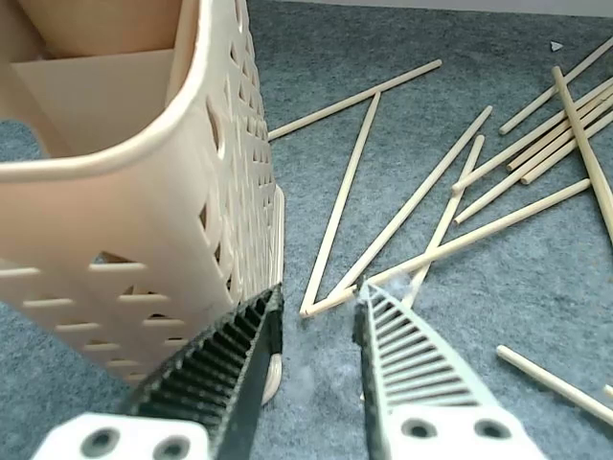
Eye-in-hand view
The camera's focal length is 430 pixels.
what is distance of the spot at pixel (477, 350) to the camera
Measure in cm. Roughly 22 cm from the viewpoint.
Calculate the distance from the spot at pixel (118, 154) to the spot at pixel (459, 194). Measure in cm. About 24 cm.
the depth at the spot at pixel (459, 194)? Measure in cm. It's roughly 28 cm from the lens.
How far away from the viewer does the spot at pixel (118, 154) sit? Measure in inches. Close to 3 in.
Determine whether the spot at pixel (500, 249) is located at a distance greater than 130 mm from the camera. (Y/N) Y
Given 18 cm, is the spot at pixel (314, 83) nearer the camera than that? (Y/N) N
